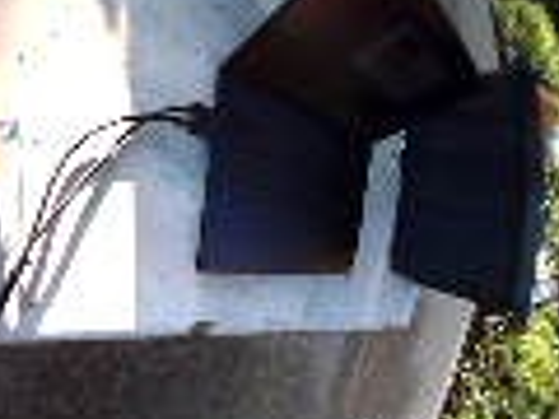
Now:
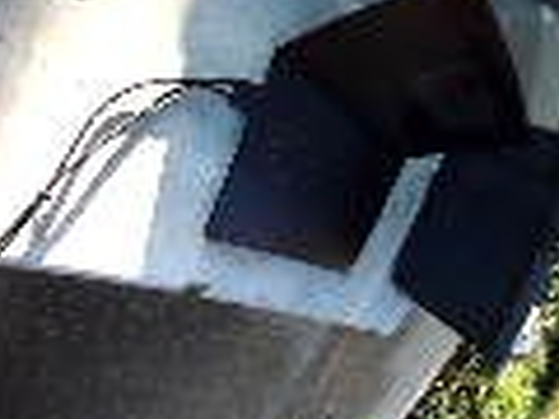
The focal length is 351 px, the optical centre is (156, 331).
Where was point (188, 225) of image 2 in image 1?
[178, 263]
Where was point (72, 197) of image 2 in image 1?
[53, 258]
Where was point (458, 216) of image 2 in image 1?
[438, 186]
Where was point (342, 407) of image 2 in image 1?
[378, 415]
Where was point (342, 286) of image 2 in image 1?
[347, 289]
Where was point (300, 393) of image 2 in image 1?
[332, 412]
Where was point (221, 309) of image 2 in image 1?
[232, 345]
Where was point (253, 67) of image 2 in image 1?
[202, 90]
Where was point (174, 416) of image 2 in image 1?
out of view
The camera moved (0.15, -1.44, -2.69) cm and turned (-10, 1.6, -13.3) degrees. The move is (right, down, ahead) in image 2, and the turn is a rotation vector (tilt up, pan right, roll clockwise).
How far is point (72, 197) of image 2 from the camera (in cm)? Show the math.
Match in image 1: (53, 258)
Lens distortion: too large to triangulate
Estimated depth ≈ 34.3 cm
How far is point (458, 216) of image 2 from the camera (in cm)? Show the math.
Match in image 1: (438, 186)
Lens distortion: too large to triangulate
Estimated depth ≈ 51.8 cm
